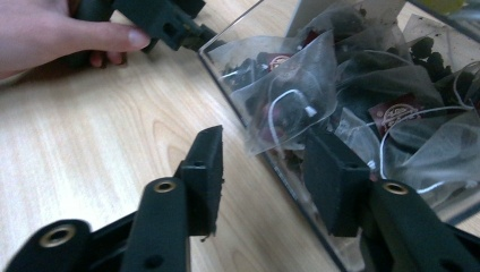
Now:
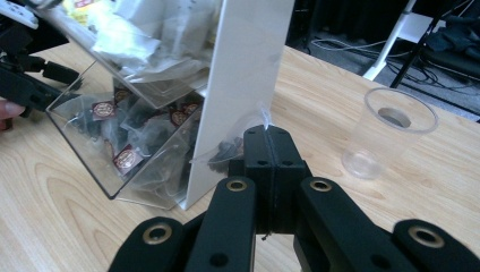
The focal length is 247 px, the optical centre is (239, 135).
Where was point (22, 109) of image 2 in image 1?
[146, 41]
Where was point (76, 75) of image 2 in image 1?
[202, 5]
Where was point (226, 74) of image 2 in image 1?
out of view
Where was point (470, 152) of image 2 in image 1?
out of view
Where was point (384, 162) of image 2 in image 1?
out of view
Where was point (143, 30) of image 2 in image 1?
out of view
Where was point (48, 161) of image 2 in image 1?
[168, 120]
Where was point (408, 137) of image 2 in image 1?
out of view
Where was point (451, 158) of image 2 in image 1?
out of view
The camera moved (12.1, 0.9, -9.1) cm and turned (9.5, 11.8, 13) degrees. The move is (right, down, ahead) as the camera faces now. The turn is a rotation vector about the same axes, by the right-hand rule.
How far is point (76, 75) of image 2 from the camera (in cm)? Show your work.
In image 1: (202, 5)
Lens distortion: small
Corrected for the turn = (202, 5) rotated by (-9.5, -11.8, -13) degrees = (128, 64)
Disparity in x = 128 - 76 = 52 px
Pixels from centre = 128 - 239 = -111 px
Depth = (focal length * move right - pixels from centre * move ahead) / disparity = (247 * 12.1 - (-111) * (-9.1)) / 52 = (2988.7 - 1010.1) / 52 = 1978.6 / 52 = 38.0 cm
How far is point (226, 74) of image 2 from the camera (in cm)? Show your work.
In image 1: out of view, so can't triangulate
Depth: about 18.0 cm
